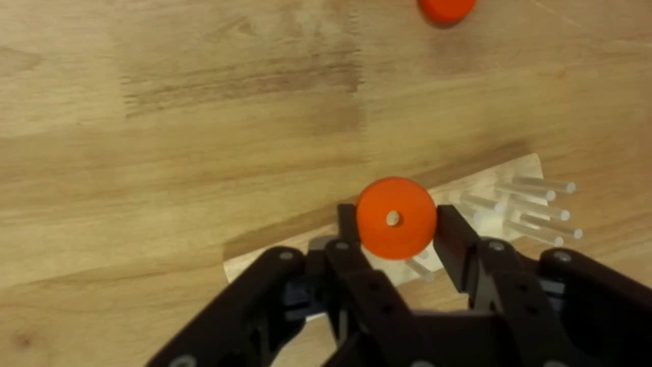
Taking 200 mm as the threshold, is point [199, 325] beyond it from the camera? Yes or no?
No

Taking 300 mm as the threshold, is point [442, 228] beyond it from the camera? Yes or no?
No

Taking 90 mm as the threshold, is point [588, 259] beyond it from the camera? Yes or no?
Yes

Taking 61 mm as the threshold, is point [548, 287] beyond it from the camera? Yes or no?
Yes

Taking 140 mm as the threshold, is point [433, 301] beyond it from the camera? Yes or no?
Yes

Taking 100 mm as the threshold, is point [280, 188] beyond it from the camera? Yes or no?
Yes

